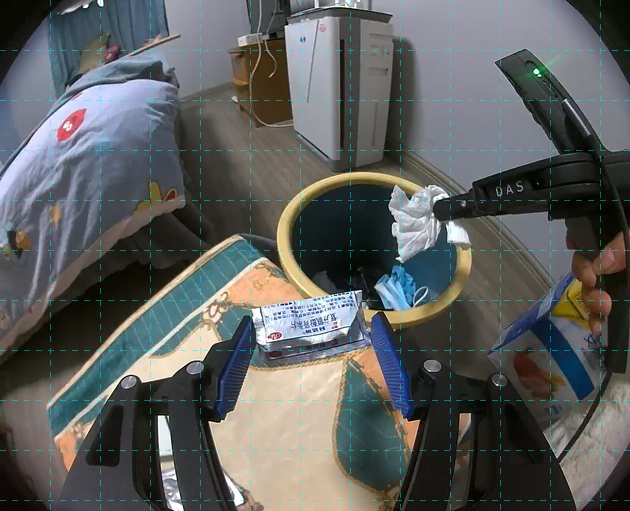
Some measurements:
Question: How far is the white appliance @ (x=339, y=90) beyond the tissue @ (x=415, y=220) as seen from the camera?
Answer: That's about 42.9 cm.

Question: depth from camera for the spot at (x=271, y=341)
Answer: The depth is 11.0 cm.

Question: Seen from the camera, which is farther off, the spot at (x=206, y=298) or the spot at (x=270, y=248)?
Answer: The spot at (x=270, y=248), I'd say.

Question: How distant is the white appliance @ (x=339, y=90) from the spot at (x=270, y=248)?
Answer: Just about 54.7 cm.

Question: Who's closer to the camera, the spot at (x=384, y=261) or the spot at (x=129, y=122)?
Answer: It looks like the spot at (x=129, y=122) is nearer.

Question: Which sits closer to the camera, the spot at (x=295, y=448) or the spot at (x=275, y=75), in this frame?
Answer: Should be the spot at (x=295, y=448).

